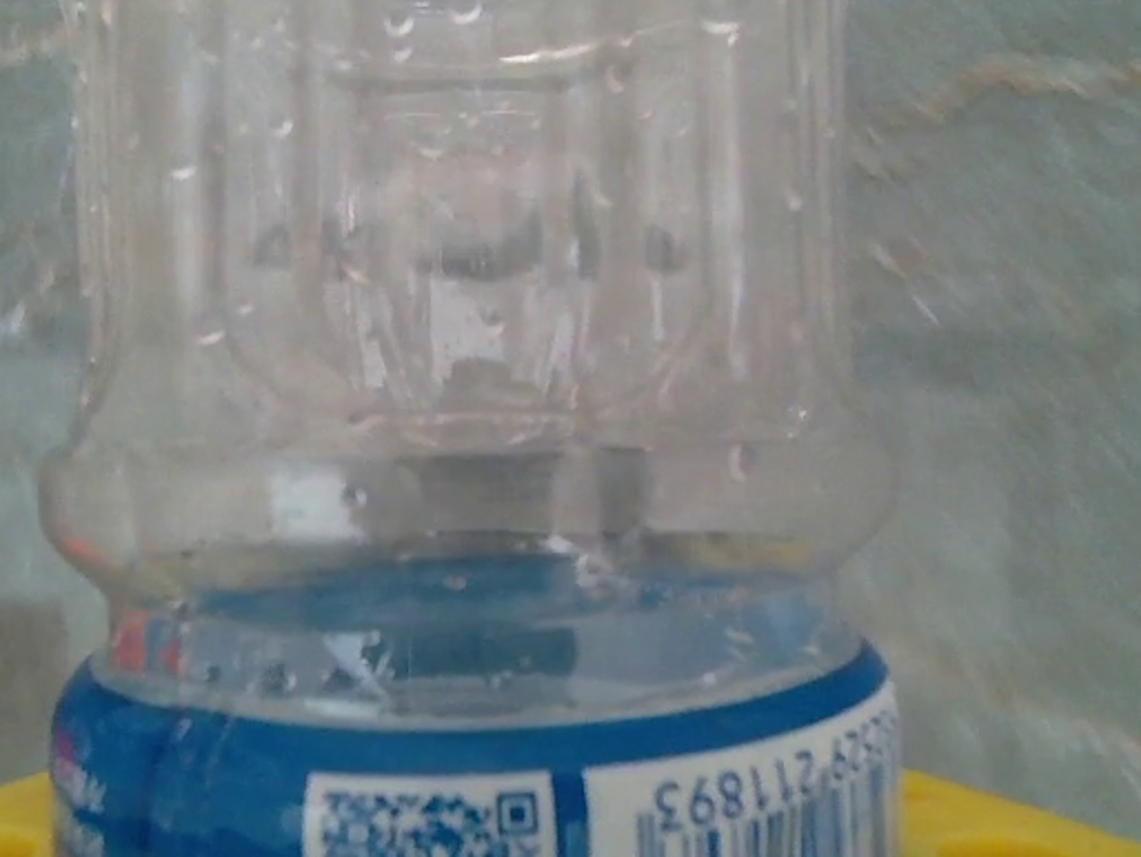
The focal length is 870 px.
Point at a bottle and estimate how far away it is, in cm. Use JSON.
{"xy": [465, 485], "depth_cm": 11.3}
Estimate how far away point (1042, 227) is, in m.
0.112
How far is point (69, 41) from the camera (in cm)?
12.2
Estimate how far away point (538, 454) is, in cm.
11.4
